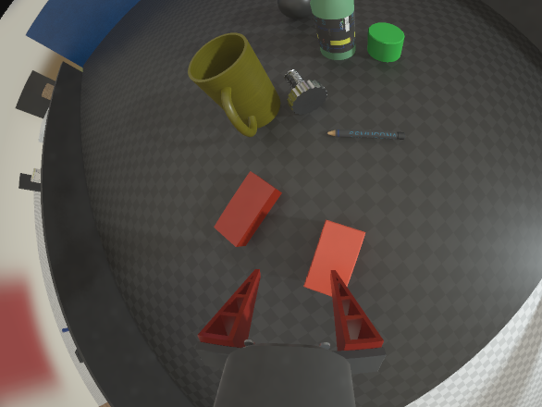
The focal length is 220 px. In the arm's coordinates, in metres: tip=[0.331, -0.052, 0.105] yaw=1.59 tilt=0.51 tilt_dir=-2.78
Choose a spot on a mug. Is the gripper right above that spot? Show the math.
Mug: pixel (236, 80)
Going straight down, the gripper lands at: (310, 261)
Offset right in the picture: about -0.056 m
Offset up in the picture: about 0.176 m
Picture right, in the arm's axes = (cos(yaw), sin(yaw)) = (cos(1.59), sin(1.59)) = (-0.019, 1.000)
Picture up, in the arm's axes = (-sin(yaw), cos(yaw)) = (-1.000, -0.019)
Move = offset right * picture right + offset up * picture up = -0.056 * (-0.019, 1.000) + 0.176 * (-1.000, -0.019) = (-0.175, -0.059) m
Goal = tip + move = (0.331, -0.052) + (-0.175, -0.059) = (0.156, -0.111) m
Length of the move = sqrt((-0.175)^2 + (-0.059)^2) = 0.185 m
Lined up (within 0.02 m)? 0.185 >= 0.02, so no
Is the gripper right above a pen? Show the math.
Pen: pixel (367, 133)
Going straight down, the gripper lands at: (310, 261)
Offset right in the picture: about 0.068 m
Offset up in the picture: about 0.147 m
Picture right, in the arm's axes = (cos(yaw), sin(yaw)) = (cos(1.59), sin(1.59)) = (-0.019, 1.000)
Picture up, in the arm's axes = (-sin(yaw), cos(yaw)) = (-1.000, -0.019)
Move = offset right * picture right + offset up * picture up = 0.068 * (-0.019, 1.000) + 0.147 * (-1.000, -0.019) = (-0.148, 0.065) m
Goal = tip + move = (0.331, -0.052) + (-0.148, 0.065) = (0.183, 0.013) m
Length of the move = sqrt((-0.148)^2 + 0.065^2) = 0.162 m
Lined up (within 0.02 m)? 0.162 >= 0.02, so no
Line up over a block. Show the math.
Block: pixel (334, 256)
Going straight down, the gripper lands at: (310, 261)
Offset right in the picture: about 0.029 m
Offset up in the picture: about 0.012 m
Picture right, in the arm's axes = (cos(yaw), sin(yaw)) = (cos(1.59), sin(1.59)) = (-0.019, 1.000)
Picture up, in the arm's axes = (-sin(yaw), cos(yaw)) = (-1.000, -0.019)
Move = offset right * picture right + offset up * picture up = 0.029 * (-0.019, 1.000) + 0.012 * (-1.000, -0.019) = (-0.013, 0.029) m
Goal = tip + move = (0.331, -0.052) + (-0.013, 0.029) = (0.318, -0.023) m
Length of the move = sqrt((-0.013)^2 + 0.029^2) = 0.032 m
Lined up to begin with (within 0.02 m)? 0.032 >= 0.02, so no
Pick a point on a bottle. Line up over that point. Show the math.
Bottle: pixel (333, 16)
Going straight down, the gripper lands at: (310, 261)
Offset right in the picture: about 0.042 m
Offset up in the picture: about 0.275 m
Picture right, in the arm's axes = (cos(yaw), sin(yaw)) = (cos(1.59), sin(1.59)) = (-0.019, 1.000)
Picture up, in the arm's axes = (-sin(yaw), cos(yaw)) = (-1.000, -0.019)
Move = offset right * picture right + offset up * picture up = 0.042 * (-0.019, 1.000) + 0.275 * (-1.000, -0.019) = (-0.276, 0.037) m
Goal = tip + move = (0.331, -0.052) + (-0.276, 0.037) = (0.055, -0.015) m
Length of the move = sqrt((-0.276)^2 + 0.037^2) = 0.278 m
Lined up to begin with (within 0.02 m)? 0.278 >= 0.02, so no
